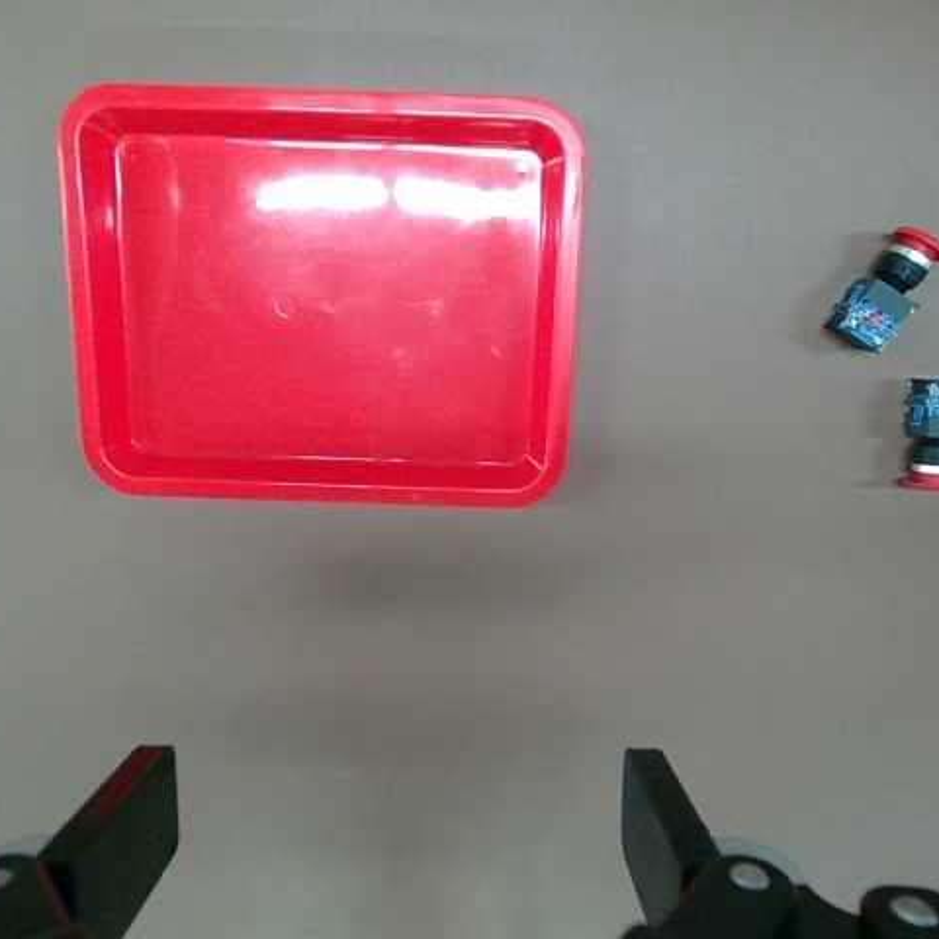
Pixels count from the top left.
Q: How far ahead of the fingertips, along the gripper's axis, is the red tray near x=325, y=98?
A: Approximately 32.3 centimeters
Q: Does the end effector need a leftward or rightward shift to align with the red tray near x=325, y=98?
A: Left
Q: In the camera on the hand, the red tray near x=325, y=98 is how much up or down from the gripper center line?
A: Up: 26.8 centimeters
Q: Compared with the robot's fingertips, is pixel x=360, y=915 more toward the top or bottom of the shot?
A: Bottom
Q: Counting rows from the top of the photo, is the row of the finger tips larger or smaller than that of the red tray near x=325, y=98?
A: Larger
